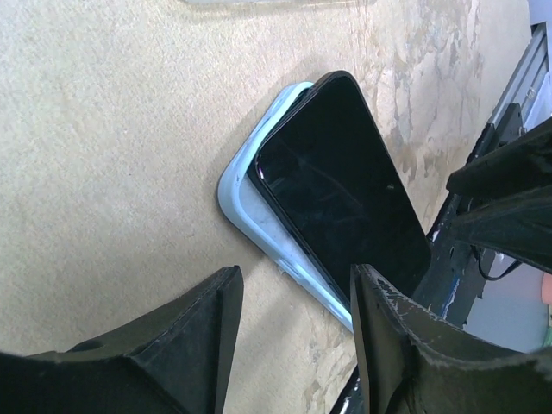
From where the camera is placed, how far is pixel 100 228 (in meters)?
0.123

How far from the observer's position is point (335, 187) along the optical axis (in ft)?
0.583

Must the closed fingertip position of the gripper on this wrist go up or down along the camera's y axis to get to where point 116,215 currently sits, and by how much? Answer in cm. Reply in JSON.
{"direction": "up", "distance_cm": 2.4}

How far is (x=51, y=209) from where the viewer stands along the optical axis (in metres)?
0.114

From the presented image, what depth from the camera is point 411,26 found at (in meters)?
0.249

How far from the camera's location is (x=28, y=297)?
11.1 cm

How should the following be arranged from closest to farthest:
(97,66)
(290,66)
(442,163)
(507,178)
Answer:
(97,66)
(290,66)
(507,178)
(442,163)

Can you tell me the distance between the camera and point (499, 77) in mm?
389

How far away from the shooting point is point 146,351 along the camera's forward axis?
7.0cm

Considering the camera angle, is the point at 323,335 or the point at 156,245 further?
the point at 323,335

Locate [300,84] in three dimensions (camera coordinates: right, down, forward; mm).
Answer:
(12, -57, 173)

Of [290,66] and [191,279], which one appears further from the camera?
[290,66]

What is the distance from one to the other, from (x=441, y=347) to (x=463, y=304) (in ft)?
1.013

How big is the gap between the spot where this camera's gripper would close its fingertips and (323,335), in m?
0.073

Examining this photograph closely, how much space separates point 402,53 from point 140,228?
205mm

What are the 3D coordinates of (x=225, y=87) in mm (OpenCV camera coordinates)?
(-20, -48, 151)

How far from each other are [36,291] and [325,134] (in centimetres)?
12.2

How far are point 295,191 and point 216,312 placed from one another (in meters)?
0.067

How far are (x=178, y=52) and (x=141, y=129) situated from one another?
0.032 metres

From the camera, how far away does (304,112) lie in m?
0.160

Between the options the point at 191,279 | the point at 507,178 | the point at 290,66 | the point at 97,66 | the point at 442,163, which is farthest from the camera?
the point at 442,163

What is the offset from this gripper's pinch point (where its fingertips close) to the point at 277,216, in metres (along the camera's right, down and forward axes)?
(-0.008, -0.022, 0.016)

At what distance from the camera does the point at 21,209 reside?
10.9 cm

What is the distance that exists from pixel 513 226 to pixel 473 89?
22.3cm

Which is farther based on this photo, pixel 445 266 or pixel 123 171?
pixel 445 266

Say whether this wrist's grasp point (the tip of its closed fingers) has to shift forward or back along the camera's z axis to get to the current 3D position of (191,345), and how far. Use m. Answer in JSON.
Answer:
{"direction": "back", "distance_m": 0.057}

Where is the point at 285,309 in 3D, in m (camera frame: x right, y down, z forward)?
(0.005, 0.050, 0.181)
